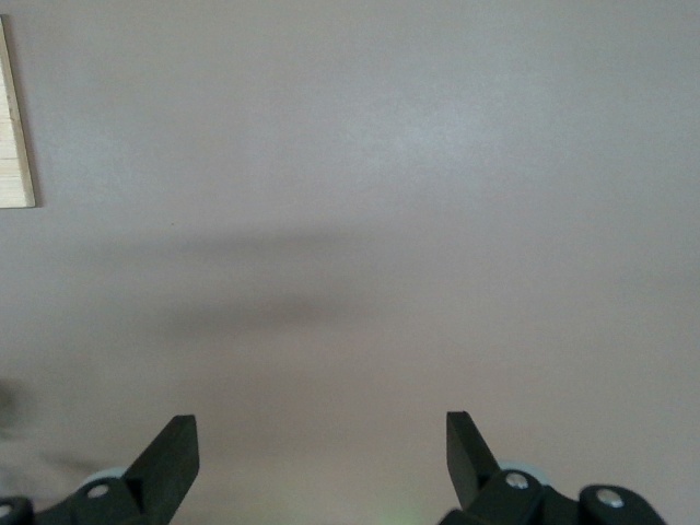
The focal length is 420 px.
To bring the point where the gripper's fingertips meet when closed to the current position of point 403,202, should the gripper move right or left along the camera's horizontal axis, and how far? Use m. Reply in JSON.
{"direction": "right", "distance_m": 0.079}

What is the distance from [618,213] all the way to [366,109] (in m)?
0.37

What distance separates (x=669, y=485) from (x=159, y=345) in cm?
80.5

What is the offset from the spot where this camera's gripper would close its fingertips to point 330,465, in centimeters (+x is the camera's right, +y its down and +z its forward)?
(-2.3, 25.2, 48.8)

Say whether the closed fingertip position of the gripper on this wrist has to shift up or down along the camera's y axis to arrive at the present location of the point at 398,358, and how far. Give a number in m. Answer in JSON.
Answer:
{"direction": "down", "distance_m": 0.077}

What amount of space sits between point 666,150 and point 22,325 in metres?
0.93

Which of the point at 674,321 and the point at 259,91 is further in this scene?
the point at 674,321

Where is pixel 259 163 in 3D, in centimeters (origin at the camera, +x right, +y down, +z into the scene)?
(-12.4, -13.4, 56.4)

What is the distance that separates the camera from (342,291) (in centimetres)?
59.7

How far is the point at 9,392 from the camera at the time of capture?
0.64 meters

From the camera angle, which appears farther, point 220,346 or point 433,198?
point 220,346

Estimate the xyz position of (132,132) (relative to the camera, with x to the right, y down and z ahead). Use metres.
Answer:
(-0.292, -0.175, 0.558)

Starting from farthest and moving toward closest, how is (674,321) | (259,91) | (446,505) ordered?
(446,505), (674,321), (259,91)

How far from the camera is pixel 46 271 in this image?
598mm

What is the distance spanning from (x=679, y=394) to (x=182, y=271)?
0.74 m

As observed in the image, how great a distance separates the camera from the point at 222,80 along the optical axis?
1.784ft

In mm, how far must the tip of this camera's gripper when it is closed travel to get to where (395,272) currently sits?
435

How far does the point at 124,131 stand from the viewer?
55.8 cm

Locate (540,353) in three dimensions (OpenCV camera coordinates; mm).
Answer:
(272, 130, 610)

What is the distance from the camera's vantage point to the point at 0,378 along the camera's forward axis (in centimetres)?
63.2

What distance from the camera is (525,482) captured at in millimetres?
102

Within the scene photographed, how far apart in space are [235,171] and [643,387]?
2.175 feet

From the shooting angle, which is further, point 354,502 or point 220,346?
point 354,502

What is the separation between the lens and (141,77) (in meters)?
0.54

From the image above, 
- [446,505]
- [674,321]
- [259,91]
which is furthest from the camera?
[446,505]

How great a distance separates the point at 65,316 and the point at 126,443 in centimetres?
21.7

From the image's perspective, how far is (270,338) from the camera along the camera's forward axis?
24.11 inches
